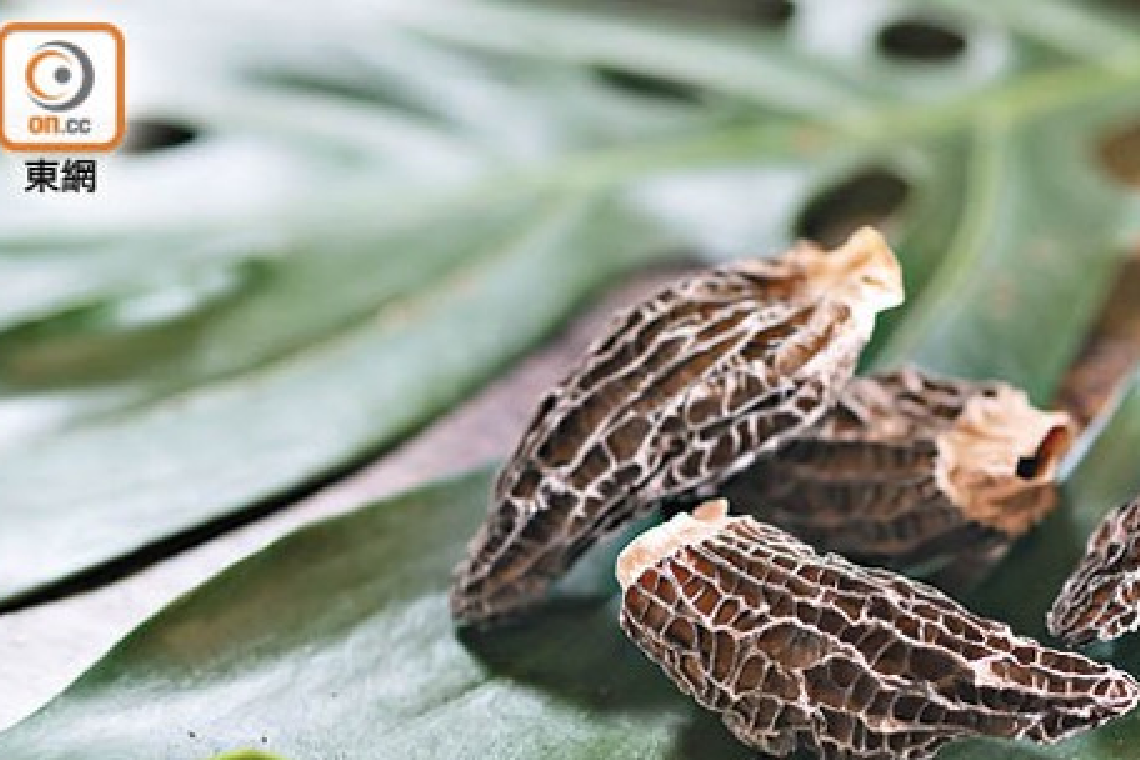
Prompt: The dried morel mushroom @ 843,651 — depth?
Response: In this image, the depth of the dried morel mushroom @ 843,651 is roughly 31.4 cm.

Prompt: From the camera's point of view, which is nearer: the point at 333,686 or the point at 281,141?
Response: Looking at the point at 333,686 and the point at 281,141, the camera sits closer to the point at 333,686.

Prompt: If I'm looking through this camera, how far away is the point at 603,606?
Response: The range from the camera to the point at 603,606 is 34.7 cm.

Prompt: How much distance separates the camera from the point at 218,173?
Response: From where the picture was taken, the point at 218,173 is about 42.7 cm away.

